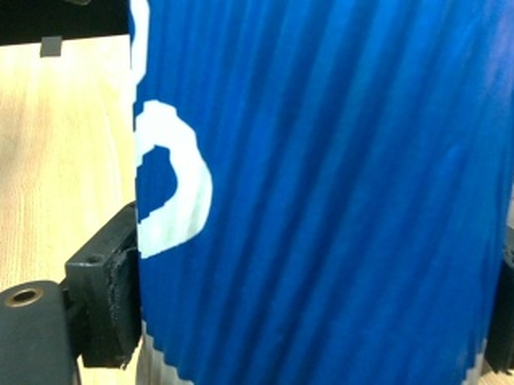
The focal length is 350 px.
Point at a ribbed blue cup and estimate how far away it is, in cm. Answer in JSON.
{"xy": [328, 185], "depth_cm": 4.8}
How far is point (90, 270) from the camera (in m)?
0.063
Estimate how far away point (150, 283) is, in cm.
6.4
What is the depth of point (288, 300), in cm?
5.3
